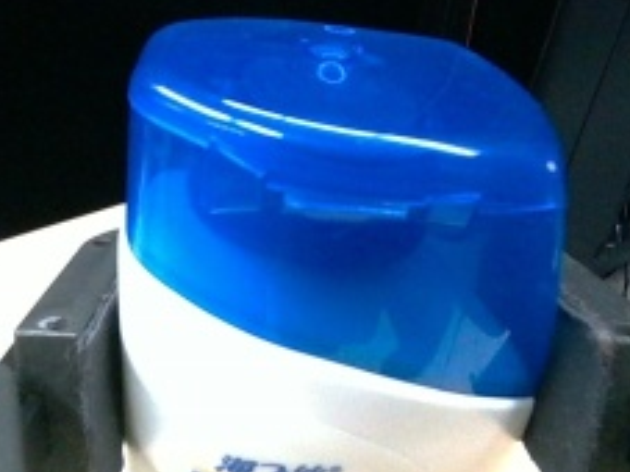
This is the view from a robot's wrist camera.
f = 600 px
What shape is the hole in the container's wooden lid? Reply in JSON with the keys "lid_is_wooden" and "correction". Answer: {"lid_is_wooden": false, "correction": "The lid is not wooden; it looks like shiny, see-through plastic, with a small round mark on top."}
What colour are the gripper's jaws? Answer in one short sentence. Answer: The gripper's jaws are dark grey.
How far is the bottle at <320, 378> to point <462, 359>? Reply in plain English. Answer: Looks like 17mm.
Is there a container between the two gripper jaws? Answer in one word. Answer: Yes
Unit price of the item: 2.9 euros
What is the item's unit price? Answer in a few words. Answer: 2.9 euros
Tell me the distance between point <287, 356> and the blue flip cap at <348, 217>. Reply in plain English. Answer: Estimated: 17mm.
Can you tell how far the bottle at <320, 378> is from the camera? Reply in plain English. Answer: The depth is 67mm.
